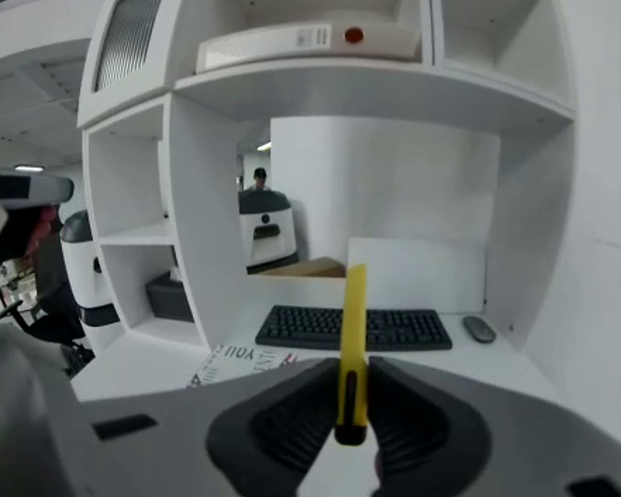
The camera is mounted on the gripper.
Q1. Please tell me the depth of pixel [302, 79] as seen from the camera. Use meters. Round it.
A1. 0.28 m

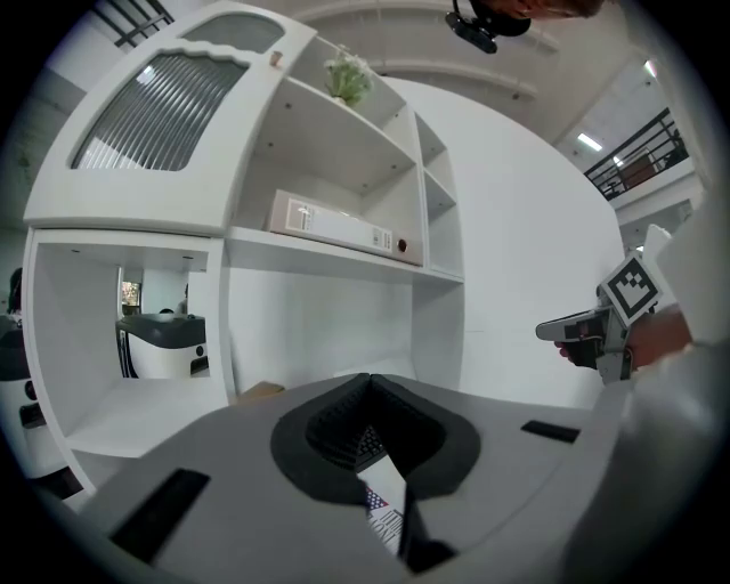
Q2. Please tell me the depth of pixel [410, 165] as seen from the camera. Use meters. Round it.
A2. 0.42 m

